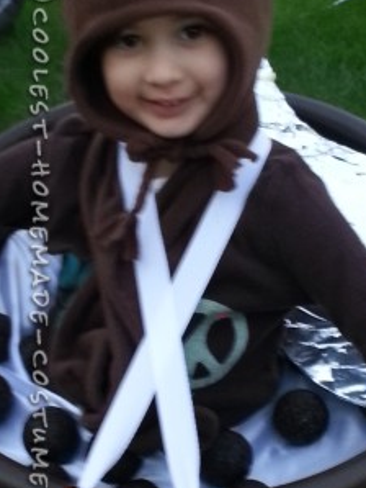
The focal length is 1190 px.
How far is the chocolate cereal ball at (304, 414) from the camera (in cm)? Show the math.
Opposite edges: (300, 388), (300, 447)
Actual size ≈ 7.6 cm
Size in the image = 447 - 388 = 59 px
Depth = focal length · actual size / size in the image = 1190 · 7.6 / 59 = 153.3 cm
